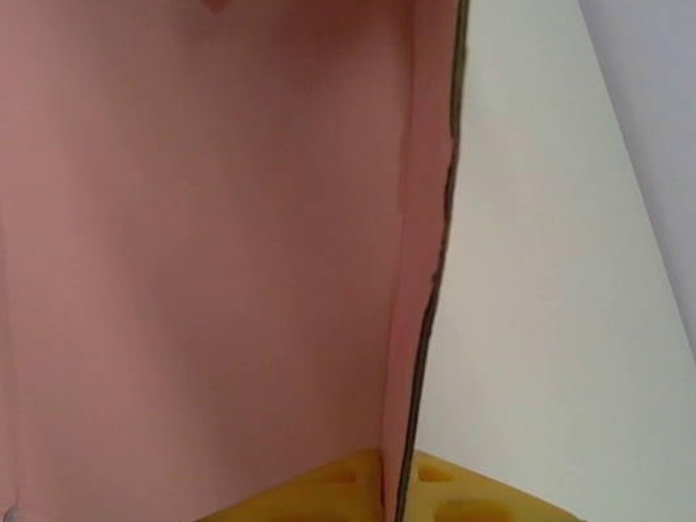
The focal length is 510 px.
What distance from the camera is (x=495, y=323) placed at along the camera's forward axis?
0.274 meters

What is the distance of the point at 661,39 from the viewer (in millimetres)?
428

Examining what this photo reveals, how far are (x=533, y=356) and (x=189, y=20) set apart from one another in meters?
0.239

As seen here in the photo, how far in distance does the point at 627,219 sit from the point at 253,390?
14.01 inches

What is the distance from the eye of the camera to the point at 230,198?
0.593ft

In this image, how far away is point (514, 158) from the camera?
1.043 feet

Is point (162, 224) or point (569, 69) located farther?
point (569, 69)

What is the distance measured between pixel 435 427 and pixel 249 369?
0.101 m

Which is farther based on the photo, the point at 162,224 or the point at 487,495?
the point at 162,224

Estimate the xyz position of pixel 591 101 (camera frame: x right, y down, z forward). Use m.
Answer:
(0.199, -0.130, 0.407)

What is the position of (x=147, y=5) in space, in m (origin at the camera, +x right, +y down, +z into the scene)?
(-0.066, -0.085, 0.175)

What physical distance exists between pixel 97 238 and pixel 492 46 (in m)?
0.271

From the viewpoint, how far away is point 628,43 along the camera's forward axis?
0.444 metres

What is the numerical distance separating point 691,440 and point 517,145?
297 mm

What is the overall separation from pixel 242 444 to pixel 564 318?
8.98 inches

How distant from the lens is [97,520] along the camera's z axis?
15.3 centimetres

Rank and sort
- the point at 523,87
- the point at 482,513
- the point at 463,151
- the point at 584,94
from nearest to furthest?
1. the point at 482,513
2. the point at 463,151
3. the point at 523,87
4. the point at 584,94

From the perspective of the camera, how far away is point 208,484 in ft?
0.545

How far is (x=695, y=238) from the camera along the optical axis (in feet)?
1.469

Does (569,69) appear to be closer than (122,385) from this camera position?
No

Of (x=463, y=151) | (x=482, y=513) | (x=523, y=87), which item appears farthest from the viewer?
(x=523, y=87)

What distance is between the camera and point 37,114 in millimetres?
160

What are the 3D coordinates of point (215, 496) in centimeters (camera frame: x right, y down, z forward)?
(-4.3, 7.7, 16.6)
